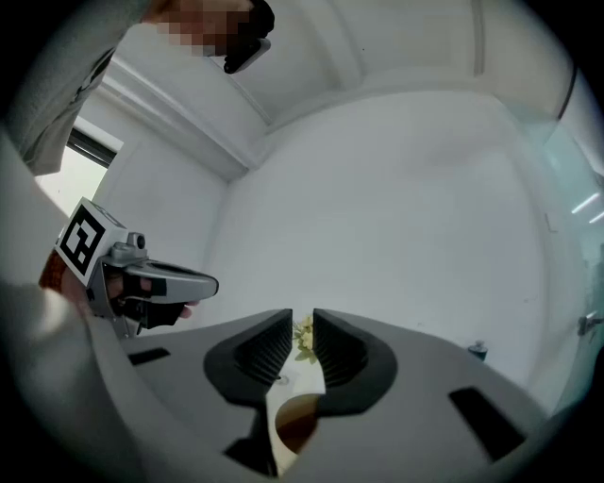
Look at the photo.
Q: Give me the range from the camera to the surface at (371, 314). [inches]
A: 17.4 inches.
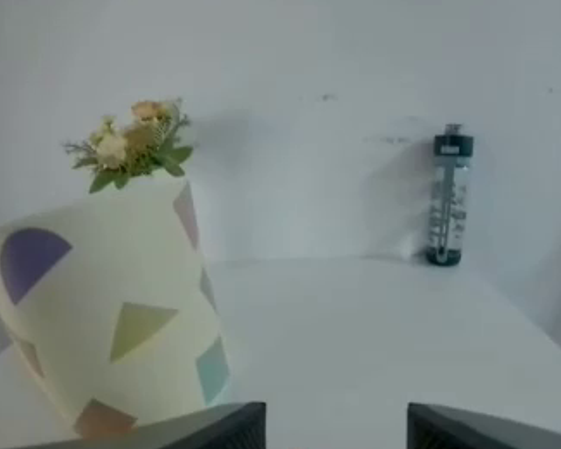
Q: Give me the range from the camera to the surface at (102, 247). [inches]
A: 5.3 inches.
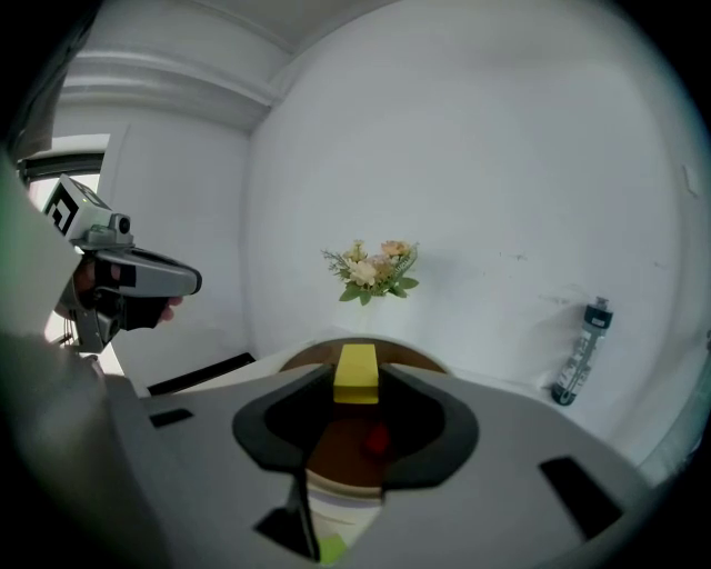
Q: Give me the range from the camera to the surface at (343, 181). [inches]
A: 20.6 inches.
